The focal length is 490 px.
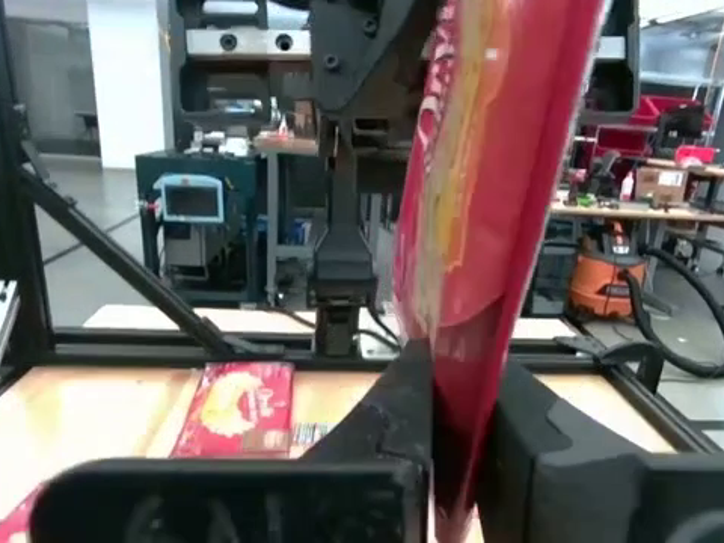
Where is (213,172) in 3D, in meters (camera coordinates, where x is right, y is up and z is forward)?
(-0.736, 0.492, 2.473)

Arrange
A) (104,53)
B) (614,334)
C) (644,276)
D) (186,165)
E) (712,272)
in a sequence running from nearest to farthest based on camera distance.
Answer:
1. (186,165)
2. (614,334)
3. (644,276)
4. (712,272)
5. (104,53)

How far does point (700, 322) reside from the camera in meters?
2.946

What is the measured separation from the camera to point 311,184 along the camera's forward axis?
291.5cm

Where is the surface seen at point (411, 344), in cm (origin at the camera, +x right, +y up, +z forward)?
(1.0, -1.5, 10.1)

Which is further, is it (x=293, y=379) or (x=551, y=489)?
(x=293, y=379)

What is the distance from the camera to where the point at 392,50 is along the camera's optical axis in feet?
0.490

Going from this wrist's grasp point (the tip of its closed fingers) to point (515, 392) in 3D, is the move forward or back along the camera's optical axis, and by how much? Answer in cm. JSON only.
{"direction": "back", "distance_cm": 3.3}

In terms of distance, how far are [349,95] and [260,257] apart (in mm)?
2711

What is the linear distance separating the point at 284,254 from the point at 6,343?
2224mm

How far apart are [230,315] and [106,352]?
187mm

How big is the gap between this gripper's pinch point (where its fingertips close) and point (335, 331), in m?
0.505

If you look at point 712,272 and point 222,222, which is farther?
point 712,272

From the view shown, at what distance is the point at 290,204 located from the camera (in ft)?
9.283

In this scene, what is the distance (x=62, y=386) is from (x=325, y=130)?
17.02 inches

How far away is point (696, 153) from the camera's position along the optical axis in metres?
3.514

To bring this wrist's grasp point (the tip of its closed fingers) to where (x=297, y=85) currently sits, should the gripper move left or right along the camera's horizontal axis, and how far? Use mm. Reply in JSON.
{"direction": "left", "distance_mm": 41}

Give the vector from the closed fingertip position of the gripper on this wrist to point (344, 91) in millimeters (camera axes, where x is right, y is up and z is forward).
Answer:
(-22, 82, 63)

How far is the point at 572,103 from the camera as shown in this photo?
0.200 ft

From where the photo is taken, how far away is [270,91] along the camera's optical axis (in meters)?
0.194

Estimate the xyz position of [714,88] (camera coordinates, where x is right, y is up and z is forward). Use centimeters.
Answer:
(327.0, 170.4, 432.8)

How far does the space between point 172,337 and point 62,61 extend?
504.0 centimetres

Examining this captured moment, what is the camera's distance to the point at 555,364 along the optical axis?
630 millimetres

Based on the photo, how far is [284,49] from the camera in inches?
7.31

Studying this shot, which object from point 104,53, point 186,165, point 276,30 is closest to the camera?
point 276,30

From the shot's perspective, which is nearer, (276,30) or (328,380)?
(276,30)

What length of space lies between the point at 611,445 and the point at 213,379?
0.542 metres
